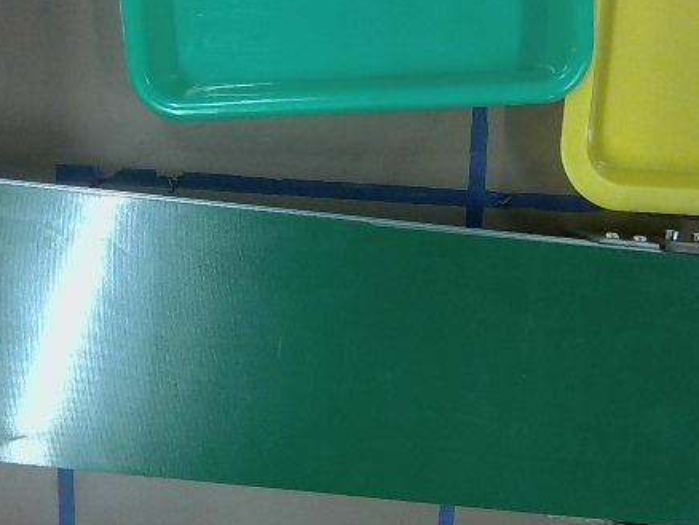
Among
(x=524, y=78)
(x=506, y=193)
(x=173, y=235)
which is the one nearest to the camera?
(x=173, y=235)

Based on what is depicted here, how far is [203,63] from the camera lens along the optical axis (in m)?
0.436

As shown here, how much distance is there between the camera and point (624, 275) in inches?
14.63

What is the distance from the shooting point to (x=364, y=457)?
39.2 centimetres

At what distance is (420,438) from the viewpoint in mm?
389

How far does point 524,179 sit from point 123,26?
0.241 meters

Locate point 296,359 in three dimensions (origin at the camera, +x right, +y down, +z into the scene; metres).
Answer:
(-0.028, 0.051, 0.387)

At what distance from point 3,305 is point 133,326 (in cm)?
6.7

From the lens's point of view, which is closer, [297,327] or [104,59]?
[297,327]

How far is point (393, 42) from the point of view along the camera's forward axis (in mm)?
427

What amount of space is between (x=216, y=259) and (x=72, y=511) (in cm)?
22.1

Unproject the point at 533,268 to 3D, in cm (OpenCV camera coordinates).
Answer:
(9.4, 0.3, 37.3)

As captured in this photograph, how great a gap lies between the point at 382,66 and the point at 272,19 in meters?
0.067

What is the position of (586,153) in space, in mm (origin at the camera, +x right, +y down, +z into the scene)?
(130, -60, 406)

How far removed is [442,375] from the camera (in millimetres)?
384

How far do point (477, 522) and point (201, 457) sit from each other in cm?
18.8

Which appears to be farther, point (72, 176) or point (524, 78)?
point (72, 176)

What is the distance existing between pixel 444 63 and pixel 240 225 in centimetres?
15.3

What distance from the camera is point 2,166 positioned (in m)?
0.454

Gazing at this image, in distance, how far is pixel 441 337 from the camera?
1.251 feet

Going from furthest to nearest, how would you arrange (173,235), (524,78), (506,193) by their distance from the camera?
1. (506,193)
2. (524,78)
3. (173,235)

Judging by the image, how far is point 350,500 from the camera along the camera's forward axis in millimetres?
471

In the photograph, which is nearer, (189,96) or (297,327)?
(297,327)
